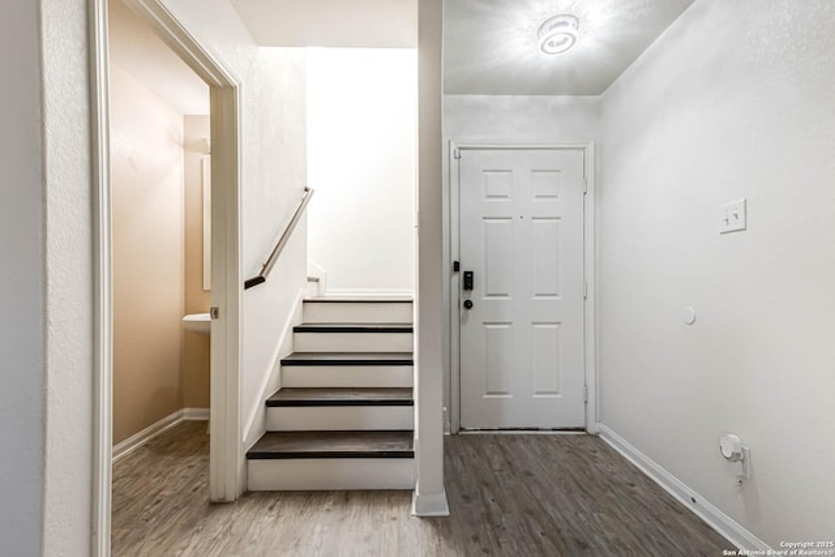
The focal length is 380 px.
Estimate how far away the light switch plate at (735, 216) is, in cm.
156.8
